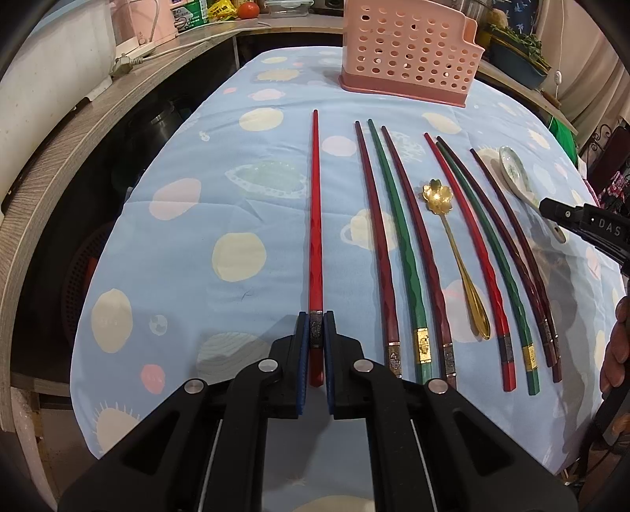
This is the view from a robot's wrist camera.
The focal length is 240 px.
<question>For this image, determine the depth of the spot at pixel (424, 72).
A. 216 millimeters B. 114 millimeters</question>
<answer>A. 216 millimeters</answer>
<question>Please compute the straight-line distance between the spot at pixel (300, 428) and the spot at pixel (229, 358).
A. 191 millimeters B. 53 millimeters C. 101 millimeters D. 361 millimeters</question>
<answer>B. 53 millimeters</answer>
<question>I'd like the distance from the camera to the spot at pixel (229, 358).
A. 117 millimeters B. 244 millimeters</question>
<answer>A. 117 millimeters</answer>
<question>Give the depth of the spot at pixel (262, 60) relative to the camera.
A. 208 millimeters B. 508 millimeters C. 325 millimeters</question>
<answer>C. 325 millimeters</answer>
